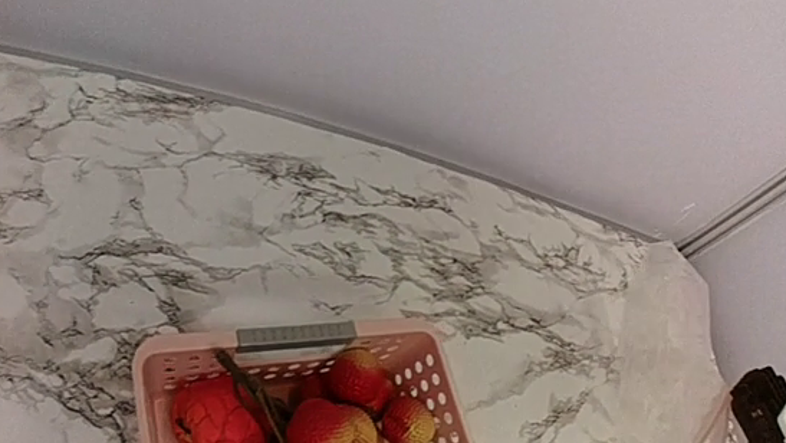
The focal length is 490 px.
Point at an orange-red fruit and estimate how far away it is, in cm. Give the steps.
Pixel: (408, 426)
Edges: (386, 411), (433, 435)
Span in the image = sqrt((433 - 386)^2 + (435 - 411)^2) = 53 px
True span ≈ 3.8 cm
Depth = focal length * true span / span in the image = 490 * 3.8 / 53 = 35.1 cm
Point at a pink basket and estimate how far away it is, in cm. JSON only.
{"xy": [285, 354], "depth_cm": 30.0}
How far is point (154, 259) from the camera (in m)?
0.339
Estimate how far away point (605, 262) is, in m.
0.683
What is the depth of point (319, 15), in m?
0.418
